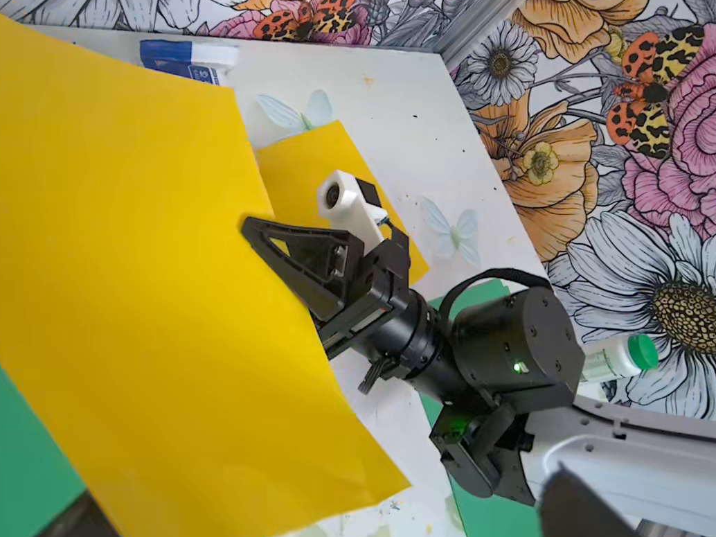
The forward distance from the fingertips along the approach axis to the green paper at (x=12, y=481) is 5.4 in.
The lateral move that lines the hand up with the green paper at (x=12, y=481) is 8.2 in to the left.
